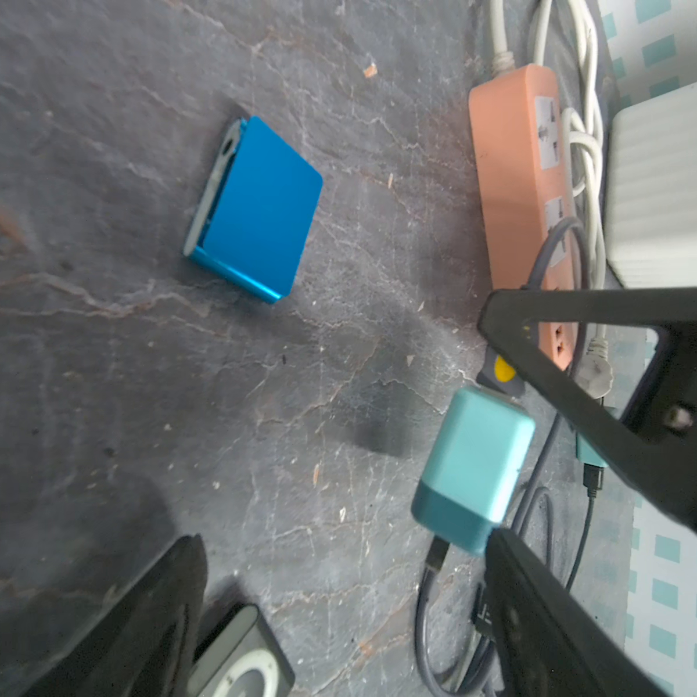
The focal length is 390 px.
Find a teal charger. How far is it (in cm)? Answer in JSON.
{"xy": [476, 460], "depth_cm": 12.7}
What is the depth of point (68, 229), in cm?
8.2
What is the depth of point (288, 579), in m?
0.126
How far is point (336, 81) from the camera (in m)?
0.139
